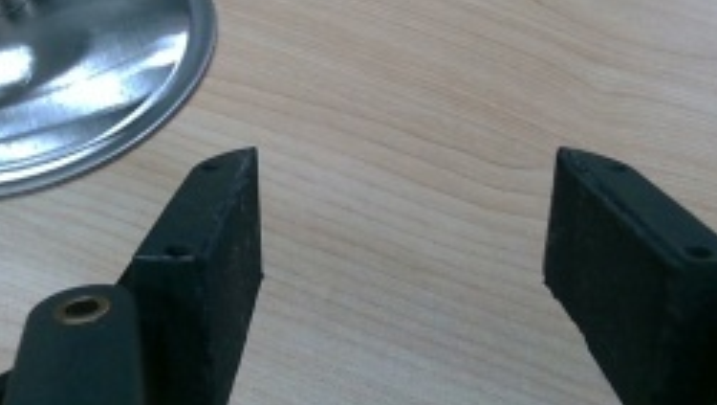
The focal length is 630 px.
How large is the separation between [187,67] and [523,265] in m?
0.14

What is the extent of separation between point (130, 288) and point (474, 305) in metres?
0.13

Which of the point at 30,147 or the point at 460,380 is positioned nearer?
the point at 460,380

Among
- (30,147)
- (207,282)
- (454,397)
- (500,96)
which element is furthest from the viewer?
(500,96)

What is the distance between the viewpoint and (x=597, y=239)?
8.3 centimetres

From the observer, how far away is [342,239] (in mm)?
194

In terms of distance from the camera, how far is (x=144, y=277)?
73 mm

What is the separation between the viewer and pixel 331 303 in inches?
7.17

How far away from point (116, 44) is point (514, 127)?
0.487 ft

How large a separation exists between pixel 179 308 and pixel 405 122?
0.512ft

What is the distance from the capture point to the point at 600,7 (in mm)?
260

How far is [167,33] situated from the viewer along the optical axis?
231 mm

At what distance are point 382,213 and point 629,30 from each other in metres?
0.14

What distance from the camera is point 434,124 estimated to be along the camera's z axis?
220mm

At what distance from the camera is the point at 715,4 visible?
266 mm

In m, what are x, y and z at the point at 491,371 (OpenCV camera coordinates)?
(0.036, 0.046, 0.174)

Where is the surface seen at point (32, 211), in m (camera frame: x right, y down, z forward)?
(-0.101, 0.003, 0.192)

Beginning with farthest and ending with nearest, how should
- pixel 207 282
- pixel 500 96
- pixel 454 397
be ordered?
pixel 500 96, pixel 454 397, pixel 207 282

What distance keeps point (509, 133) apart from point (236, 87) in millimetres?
99

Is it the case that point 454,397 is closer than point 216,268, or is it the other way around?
point 216,268

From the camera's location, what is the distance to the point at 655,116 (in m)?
0.23

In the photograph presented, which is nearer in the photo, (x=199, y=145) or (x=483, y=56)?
(x=199, y=145)

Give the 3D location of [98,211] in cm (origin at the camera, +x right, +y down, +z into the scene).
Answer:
(-8.1, 0.3, 19.4)
